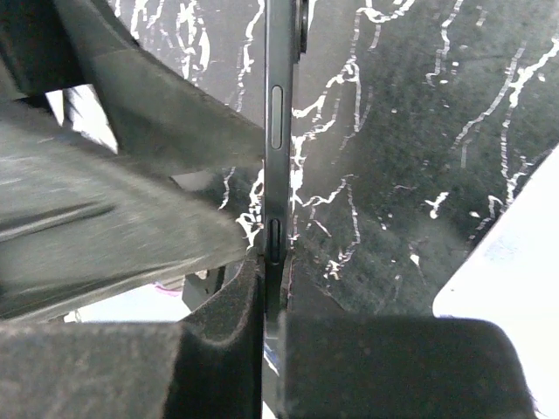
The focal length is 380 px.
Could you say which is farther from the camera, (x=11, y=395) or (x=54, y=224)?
(x=54, y=224)

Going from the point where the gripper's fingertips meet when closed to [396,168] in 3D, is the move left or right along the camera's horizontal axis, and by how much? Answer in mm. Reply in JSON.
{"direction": "right", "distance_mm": 65}

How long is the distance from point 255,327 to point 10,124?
0.068m

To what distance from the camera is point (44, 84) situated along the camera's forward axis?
0.155 meters

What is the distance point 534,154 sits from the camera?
0.513 feet

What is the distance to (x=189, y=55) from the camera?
32.9 centimetres

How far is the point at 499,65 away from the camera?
0.159 m

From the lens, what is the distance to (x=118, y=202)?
0.307ft

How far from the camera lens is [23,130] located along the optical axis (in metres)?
0.085

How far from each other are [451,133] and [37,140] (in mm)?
168

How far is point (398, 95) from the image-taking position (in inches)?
7.75

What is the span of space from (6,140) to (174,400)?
78mm

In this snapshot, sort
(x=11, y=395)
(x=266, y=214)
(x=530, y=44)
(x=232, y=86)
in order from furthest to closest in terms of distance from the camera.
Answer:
(x=232, y=86), (x=530, y=44), (x=266, y=214), (x=11, y=395)

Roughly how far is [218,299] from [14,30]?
131 millimetres

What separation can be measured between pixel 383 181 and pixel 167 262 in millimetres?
147

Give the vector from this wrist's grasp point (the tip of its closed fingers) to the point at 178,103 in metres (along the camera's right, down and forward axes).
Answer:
(-0.046, -0.069, 0.030)

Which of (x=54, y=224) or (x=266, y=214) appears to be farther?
(x=266, y=214)

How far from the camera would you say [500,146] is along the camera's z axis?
0.543ft

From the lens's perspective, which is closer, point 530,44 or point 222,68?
point 530,44

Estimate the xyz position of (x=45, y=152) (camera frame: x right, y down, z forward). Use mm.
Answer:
(-53, -13, 88)

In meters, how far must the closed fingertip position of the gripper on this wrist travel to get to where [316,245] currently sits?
0.117

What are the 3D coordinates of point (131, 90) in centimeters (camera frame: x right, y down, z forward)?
(-6.8, -5.5, 17.8)

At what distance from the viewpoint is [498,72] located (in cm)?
16.0

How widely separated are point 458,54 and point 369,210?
0.095 meters

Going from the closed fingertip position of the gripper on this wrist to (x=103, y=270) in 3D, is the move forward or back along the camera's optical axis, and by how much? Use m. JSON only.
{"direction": "back", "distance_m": 0.047}

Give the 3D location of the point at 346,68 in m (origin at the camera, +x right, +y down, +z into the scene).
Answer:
(0.039, -0.081, 0.217)

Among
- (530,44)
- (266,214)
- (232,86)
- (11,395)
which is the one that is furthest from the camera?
(232,86)
